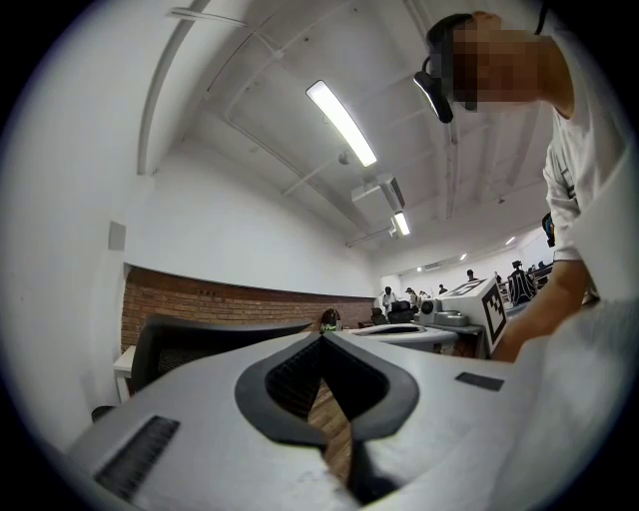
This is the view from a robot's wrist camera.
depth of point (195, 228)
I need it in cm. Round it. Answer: Somewhere near 133 cm.
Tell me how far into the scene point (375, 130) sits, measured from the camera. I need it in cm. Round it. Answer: 189 cm, roughly.
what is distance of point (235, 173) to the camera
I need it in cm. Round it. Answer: Approximately 187 cm.
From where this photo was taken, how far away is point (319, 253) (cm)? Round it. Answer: The depth is 306 cm.
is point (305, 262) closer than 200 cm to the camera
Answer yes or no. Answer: no
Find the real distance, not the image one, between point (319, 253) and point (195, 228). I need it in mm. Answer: Approximately 2198 mm.
